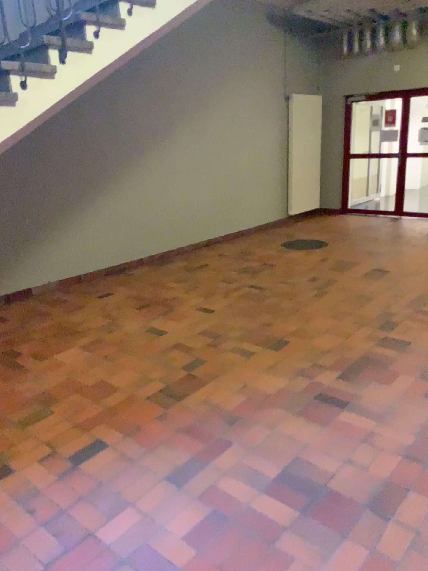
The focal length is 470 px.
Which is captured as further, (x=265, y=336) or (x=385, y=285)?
(x=385, y=285)

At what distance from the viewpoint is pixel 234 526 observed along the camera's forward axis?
74.9 inches

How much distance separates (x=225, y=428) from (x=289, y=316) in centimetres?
168

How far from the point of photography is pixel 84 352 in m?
3.53

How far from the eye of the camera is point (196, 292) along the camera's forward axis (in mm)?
4812

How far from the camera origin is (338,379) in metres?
3.00

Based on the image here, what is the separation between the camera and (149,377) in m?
3.13

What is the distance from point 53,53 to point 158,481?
2.64 metres

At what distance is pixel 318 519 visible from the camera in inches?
75.6

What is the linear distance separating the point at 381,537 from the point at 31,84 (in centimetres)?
302

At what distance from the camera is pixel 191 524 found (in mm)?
1924

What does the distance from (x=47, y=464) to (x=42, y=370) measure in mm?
1068

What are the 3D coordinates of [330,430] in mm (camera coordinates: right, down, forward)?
(618, 800, 2498)

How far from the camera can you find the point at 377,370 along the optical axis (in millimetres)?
3078

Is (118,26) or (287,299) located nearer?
(118,26)

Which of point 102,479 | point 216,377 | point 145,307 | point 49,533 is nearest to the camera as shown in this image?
point 49,533

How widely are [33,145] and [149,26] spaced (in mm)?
1879

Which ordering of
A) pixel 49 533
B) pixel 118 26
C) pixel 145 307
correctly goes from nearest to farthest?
pixel 49 533 → pixel 118 26 → pixel 145 307

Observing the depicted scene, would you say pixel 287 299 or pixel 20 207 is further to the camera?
pixel 20 207

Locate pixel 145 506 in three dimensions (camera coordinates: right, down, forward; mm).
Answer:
(-293, 976, 2031)

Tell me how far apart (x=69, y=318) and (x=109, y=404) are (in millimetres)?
1581

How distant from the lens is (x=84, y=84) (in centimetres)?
321

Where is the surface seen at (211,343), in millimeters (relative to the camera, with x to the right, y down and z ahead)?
(-10, 489, 3594)
